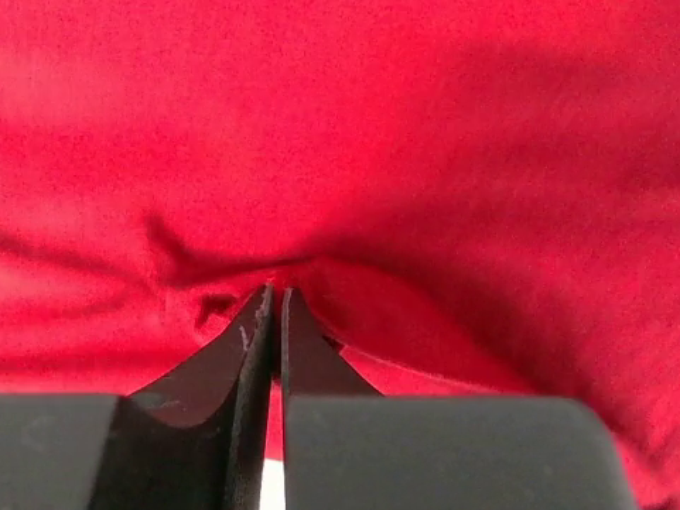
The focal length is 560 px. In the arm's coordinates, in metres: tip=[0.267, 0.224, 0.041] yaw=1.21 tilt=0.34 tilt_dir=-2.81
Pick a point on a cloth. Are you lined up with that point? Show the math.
Cloth: at (289, 76)
Spot straight below the gripper: (295, 258)
Offset right in the image ≈ -0.003 m
Offset up in the image ≈ 0.052 m
Image right, in the arm's axes = (cos(yaw), sin(yaw)) = (cos(1.21), sin(1.21)) = (0.353, 0.936)
Image up, in the arm's axes = (-sin(yaw), cos(yaw)) = (-0.936, 0.353)
Move = offset right × image right + offset up × image up = -0.003 × (0.353, 0.936) + 0.052 × (-0.936, 0.353) = (-0.050, 0.016) m
Goal = tip + move = (0.267, 0.224) + (-0.050, 0.016) = (0.217, 0.240) m
Distance to move = √((-0.050)² + 0.016²) = 0.052 m
Lined up (within 0.02 m)? 0.052 ≥ 0.02, so no
